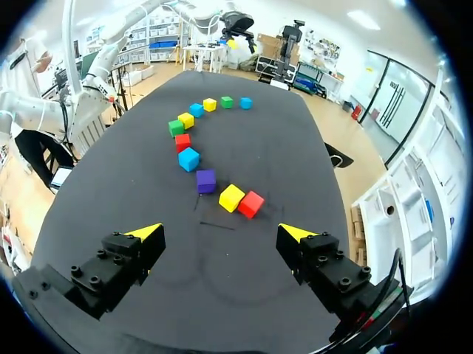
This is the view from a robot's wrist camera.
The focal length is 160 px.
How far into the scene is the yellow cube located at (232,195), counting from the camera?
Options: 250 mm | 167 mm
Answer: 250 mm
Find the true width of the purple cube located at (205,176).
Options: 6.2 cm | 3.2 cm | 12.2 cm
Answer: 3.2 cm
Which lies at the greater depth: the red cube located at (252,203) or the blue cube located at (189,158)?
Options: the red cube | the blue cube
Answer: the blue cube
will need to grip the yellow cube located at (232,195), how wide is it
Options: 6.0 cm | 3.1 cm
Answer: 3.1 cm
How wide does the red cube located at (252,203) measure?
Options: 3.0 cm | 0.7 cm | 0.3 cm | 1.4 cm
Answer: 3.0 cm
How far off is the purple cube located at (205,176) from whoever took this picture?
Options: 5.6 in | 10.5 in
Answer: 10.5 in
